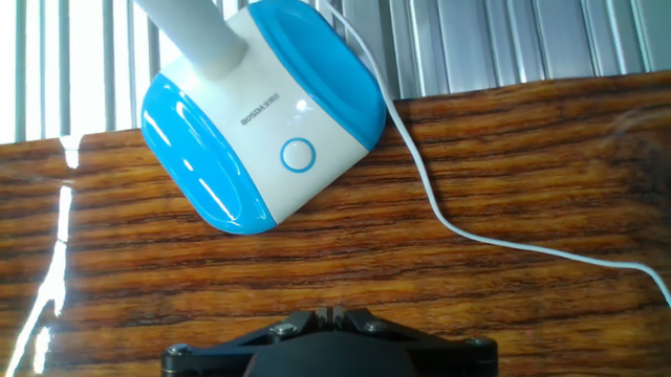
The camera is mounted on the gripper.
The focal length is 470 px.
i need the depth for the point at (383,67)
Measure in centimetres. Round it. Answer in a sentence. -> The range from the camera to the point at (383,67) is 39 centimeters.
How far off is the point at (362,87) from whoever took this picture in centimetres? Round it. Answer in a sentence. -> Relative to the camera, the point at (362,87) sits at a depth of 36 centimeters.
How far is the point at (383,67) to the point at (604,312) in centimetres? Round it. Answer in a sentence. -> The real-world distance between the point at (383,67) and the point at (604,312) is approximately 25 centimeters.
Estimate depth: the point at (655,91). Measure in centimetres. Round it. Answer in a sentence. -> Judging by eye, the point at (655,91) is 37 centimeters from the camera.
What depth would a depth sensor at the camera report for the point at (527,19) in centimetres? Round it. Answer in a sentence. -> The image puts the point at (527,19) at a depth of 39 centimeters.
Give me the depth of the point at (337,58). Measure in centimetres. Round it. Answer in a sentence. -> The distance between the lens and the point at (337,58) is 37 centimeters.
